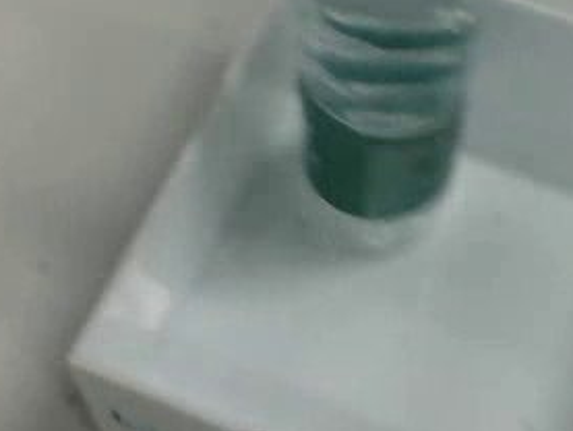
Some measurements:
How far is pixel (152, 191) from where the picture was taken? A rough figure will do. 50 cm
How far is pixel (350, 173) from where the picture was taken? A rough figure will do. 44 cm
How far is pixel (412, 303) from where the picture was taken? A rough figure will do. 47 cm
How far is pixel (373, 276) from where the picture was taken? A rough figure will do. 48 cm
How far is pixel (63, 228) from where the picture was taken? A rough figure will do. 49 cm
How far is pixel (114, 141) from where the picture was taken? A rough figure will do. 51 cm
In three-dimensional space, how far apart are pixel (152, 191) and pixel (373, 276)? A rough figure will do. 10 cm
